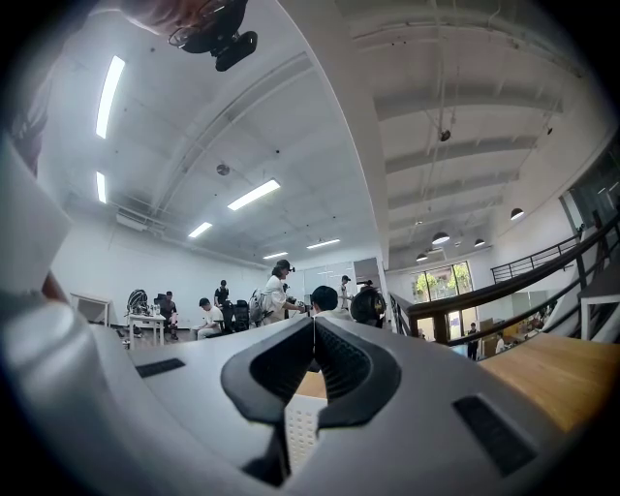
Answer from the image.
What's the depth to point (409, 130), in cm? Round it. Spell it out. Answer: two hundred two centimetres
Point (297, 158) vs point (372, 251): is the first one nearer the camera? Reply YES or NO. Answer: YES
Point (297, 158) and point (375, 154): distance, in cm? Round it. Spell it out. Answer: two hundred five centimetres
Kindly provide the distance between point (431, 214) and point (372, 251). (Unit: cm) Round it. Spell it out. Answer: two hundred sixty-six centimetres
